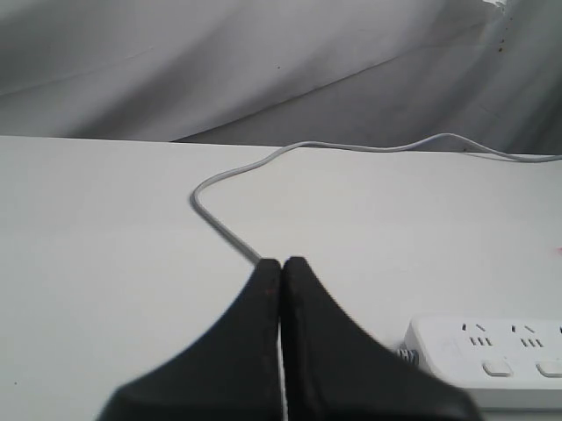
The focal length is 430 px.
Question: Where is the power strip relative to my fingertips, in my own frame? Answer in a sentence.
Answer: Travel 157 millimetres to the right, 147 millimetres down and 145 millimetres forward.

